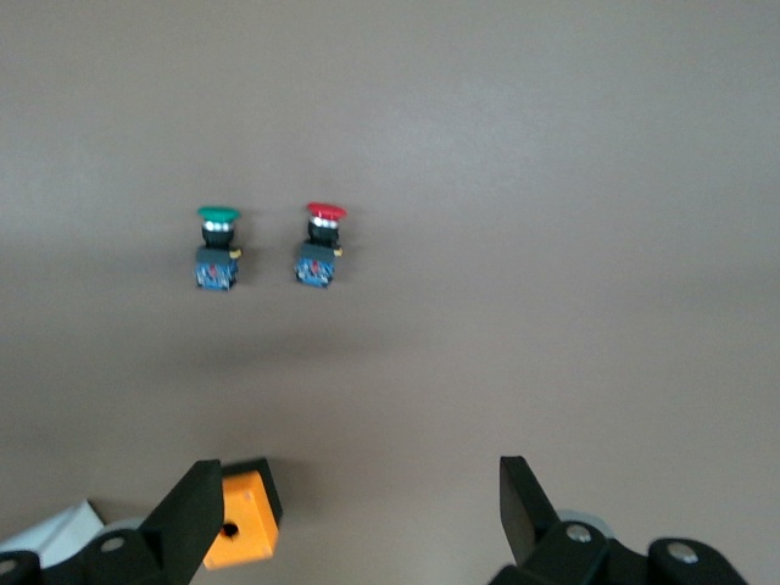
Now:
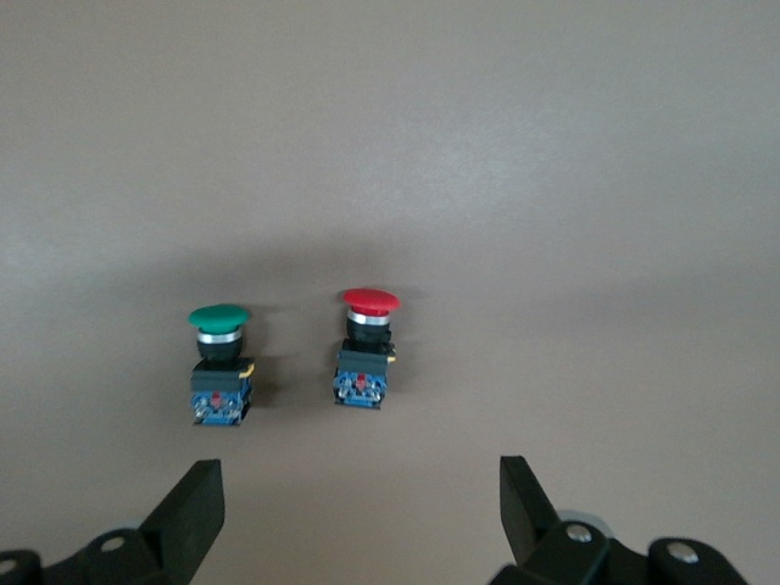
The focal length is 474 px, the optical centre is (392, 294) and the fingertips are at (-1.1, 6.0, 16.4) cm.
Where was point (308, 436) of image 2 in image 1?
[276, 306]
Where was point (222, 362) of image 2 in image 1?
[218, 245]
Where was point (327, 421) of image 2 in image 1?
[289, 292]
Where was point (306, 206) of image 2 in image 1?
[286, 140]
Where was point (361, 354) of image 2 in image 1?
[316, 247]
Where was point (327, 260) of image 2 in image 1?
[298, 180]
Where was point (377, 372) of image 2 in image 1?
[326, 261]
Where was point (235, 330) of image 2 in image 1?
[229, 224]
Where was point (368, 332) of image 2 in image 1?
[322, 231]
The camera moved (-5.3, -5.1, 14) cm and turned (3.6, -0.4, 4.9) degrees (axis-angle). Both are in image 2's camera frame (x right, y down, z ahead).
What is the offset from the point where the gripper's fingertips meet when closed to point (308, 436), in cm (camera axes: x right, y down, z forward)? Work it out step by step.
Match in image 1: (276, 306)
Lens distortion: small
Without the rotation = (276, 306) rotated by (-3.6, 0.4, -4.9) degrees = (282, 346)
Shift in y = 346 - 436 = -90 px
Pixels from centre = 346 - 294 = 52 px
Depth = (focal length * move down - pixels from centre * move ahead) / shift = (474 * (-5.1) - 52 * 14) / (-90) = (-2417.4 - 728) / (-90) = -3145.4 / (-90) = 34.9 cm
Right of the camera = (x - centre x) * depth / focal length = (308 - 392) * 34.9 / 474 = -6.2 cm
Down from the camera = (y - centre y) * depth / focal length = (436 - 294) * 34.9 / 474 = 10.5 cm
Offset = (right, down, depth) - fingertips = (-6.2, 10.5, 34.9) - (-1.1, 6.0, 16.4) = (-5.1, 4.5, 18.5) cm
Between the fingers? no
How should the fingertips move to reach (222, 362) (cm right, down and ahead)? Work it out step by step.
Match in image 1: (218, 245)
Lens distortion: small
Without the rotation = (218, 245) rotated by (-3.6, 0.4, -4.9) degrees = (220, 290)
Shift in y = 290 - 362 = -72 px
Pixels from centre = 290 - 294 = -4 px
Depth = (focal length * move down - pixels from centre * move ahead) / shift = (474 * (-5.1) - (-4) * 14) / (-72) = (-2417.4 - (-56)) / (-72) = -2361.4 / (-72) = 32.8 cm
Right of the camera ~ -11.9 cm
Down from the camera ~ 4.8 cm
Offset = (right, down, depth) - fingertips = (-11.9, 4.8, 32.8) - (-1.1, 6.0, 16.4) = (-10.8, -1.2, 16.4) cm
Between the fingers? no
